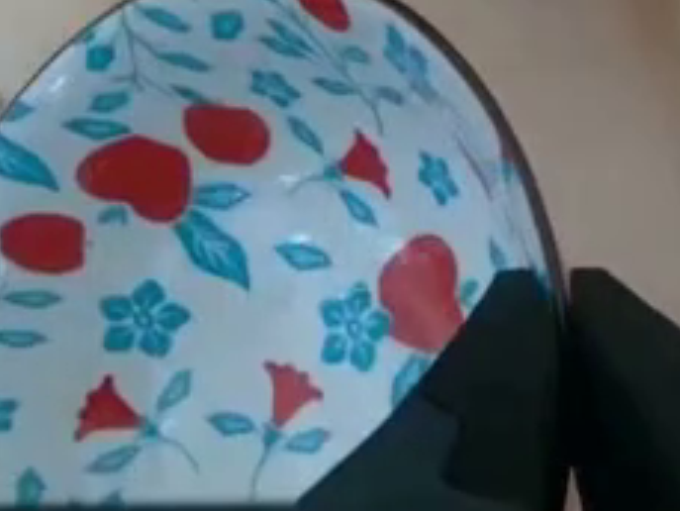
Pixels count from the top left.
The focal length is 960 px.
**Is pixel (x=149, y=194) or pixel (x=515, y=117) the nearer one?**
Pixel (x=149, y=194).

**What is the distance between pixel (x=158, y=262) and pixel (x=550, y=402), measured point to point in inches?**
3.7 inches.

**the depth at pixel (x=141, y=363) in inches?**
6.4 inches.

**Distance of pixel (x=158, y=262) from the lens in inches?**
6.4 inches.

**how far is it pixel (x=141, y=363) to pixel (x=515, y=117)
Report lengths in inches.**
4.7 inches.

